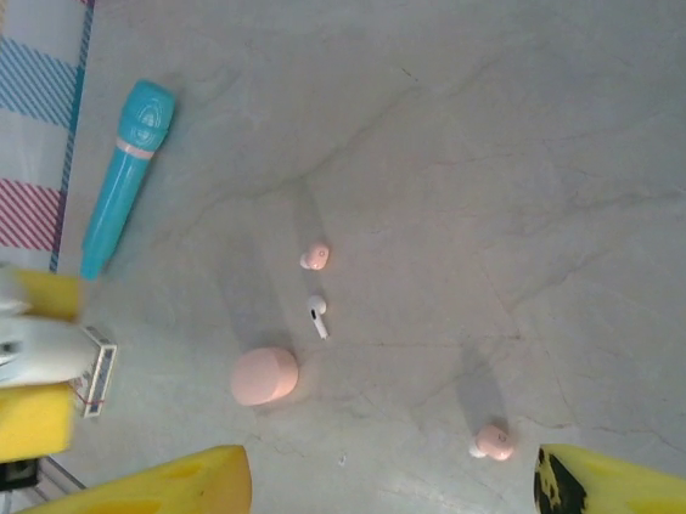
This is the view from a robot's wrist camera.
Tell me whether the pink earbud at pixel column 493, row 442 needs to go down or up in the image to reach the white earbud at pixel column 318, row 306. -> Up
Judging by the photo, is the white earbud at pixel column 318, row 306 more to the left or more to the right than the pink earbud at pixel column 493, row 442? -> Left
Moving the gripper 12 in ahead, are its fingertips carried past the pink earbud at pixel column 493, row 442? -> Yep
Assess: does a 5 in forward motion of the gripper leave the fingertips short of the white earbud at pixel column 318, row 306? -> Yep
